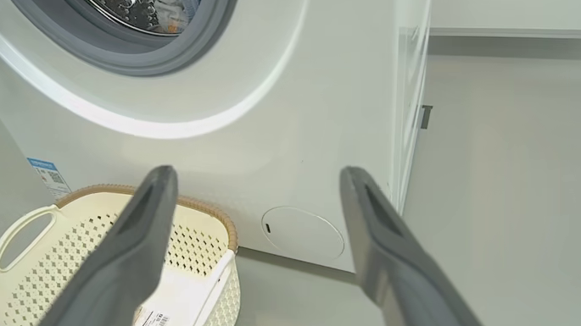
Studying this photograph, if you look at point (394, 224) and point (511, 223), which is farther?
point (511, 223)

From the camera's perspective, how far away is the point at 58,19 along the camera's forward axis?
0.469 metres

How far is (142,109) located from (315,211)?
0.241 metres

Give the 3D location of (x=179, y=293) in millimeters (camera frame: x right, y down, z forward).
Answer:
(-158, 185, 566)

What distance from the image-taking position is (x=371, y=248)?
0.293 feet

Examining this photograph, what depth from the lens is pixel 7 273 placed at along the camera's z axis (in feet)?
1.512

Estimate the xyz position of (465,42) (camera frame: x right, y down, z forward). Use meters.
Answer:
(0.443, -0.309, 1.128)

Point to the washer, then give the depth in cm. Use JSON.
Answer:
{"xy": [310, 47], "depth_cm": 35.9}

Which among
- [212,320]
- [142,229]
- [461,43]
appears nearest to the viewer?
[142,229]

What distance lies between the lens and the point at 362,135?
39.9 cm

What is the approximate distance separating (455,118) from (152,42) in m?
0.616

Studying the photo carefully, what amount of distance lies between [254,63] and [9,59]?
13.02 inches

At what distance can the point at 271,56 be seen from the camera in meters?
0.388

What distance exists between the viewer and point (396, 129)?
0.407 meters

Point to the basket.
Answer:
[72, 260]

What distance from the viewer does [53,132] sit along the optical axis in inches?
21.45

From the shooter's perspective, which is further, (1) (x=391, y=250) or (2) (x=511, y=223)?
(2) (x=511, y=223)

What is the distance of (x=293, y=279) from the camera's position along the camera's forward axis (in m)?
0.578

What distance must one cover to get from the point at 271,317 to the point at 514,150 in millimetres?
519
